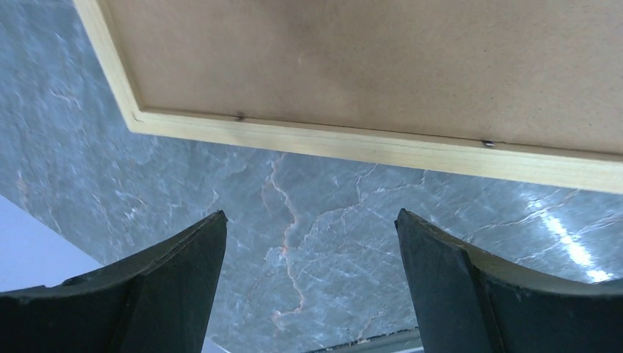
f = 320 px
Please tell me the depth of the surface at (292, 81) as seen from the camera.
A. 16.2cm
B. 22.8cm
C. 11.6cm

A

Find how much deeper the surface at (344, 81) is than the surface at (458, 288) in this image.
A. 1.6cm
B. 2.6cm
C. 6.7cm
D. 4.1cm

C

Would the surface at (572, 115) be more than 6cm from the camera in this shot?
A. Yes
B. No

A

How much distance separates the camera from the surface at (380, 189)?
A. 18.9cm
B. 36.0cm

A

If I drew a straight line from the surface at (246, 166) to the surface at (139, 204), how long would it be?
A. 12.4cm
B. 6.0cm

A

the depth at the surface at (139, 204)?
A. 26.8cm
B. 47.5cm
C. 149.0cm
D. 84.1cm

A

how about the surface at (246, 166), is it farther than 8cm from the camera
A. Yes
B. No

A

